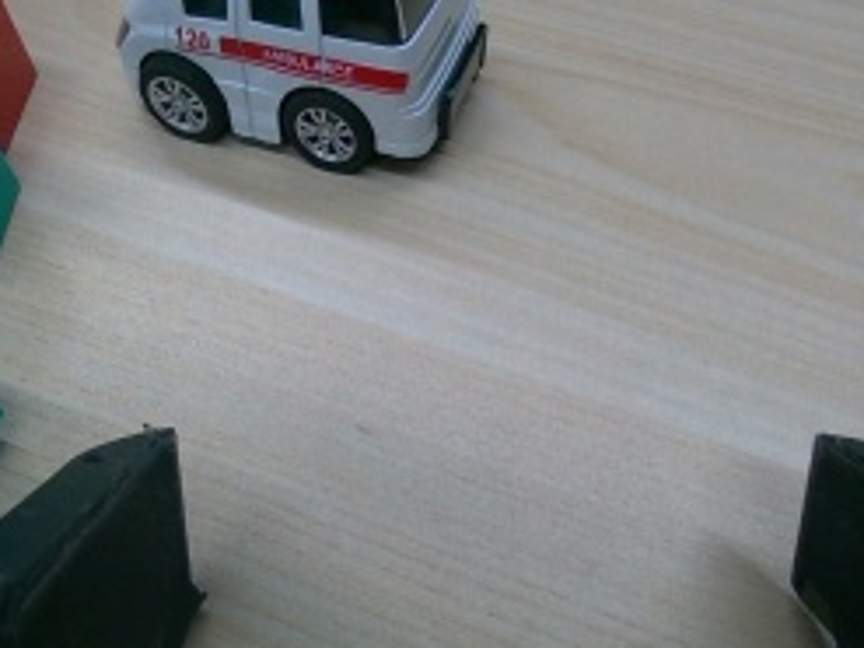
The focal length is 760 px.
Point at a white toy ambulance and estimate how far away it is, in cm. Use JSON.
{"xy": [341, 78], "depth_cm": 12.4}
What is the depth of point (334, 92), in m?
0.13
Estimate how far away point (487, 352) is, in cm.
12.1
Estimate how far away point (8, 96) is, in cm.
14.2
